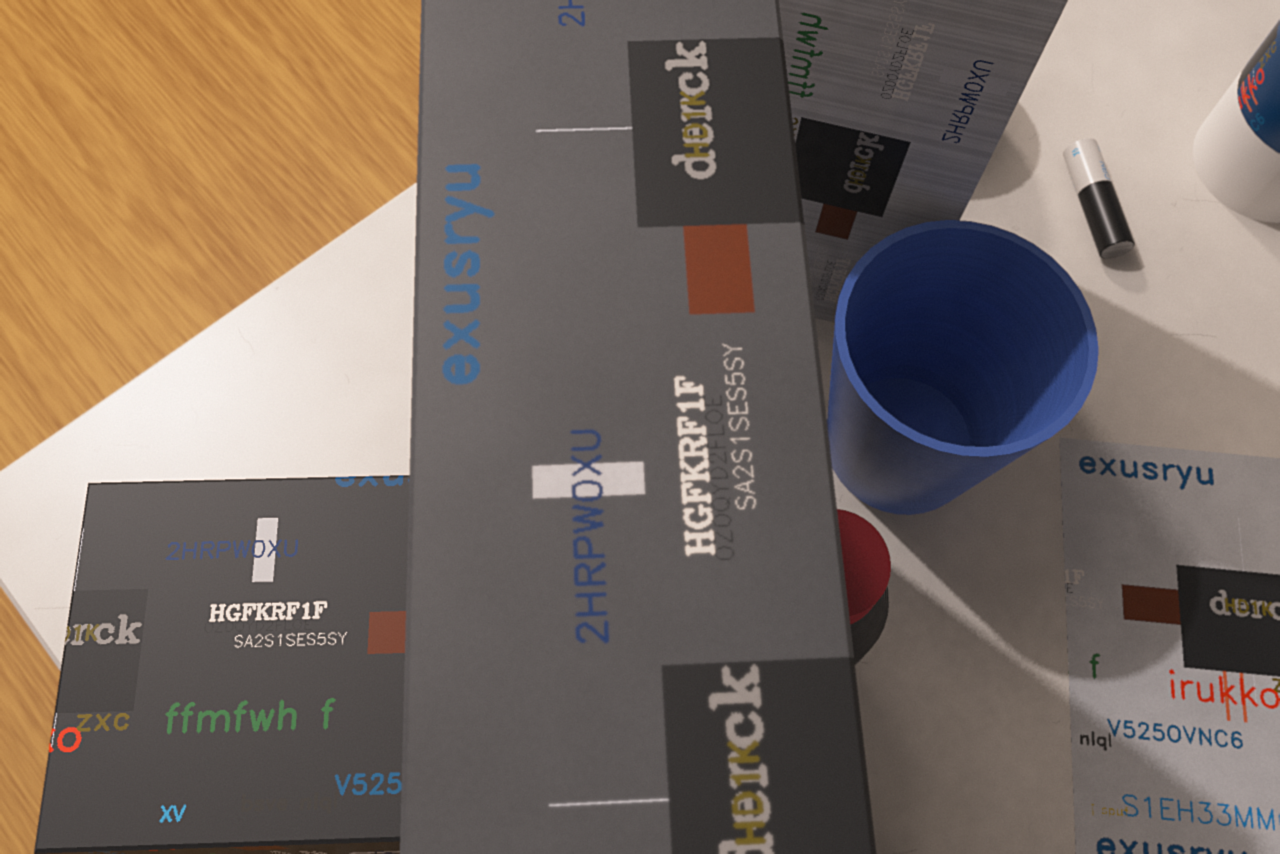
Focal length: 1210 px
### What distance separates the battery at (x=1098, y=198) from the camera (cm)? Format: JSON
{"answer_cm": 49.4}

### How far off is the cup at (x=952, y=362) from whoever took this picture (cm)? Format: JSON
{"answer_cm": 45.3}

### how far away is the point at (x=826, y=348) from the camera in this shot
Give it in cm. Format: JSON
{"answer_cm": 48.1}

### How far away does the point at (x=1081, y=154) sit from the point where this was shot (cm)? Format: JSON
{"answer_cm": 50.2}

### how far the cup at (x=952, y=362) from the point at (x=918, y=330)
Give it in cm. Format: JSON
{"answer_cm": 2.1}

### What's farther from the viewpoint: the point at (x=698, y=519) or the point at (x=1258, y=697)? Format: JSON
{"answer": "point at (x=1258, y=697)"}

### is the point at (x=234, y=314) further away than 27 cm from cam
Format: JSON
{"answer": true}

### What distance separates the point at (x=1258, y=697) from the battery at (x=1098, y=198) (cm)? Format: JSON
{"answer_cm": 20.2}

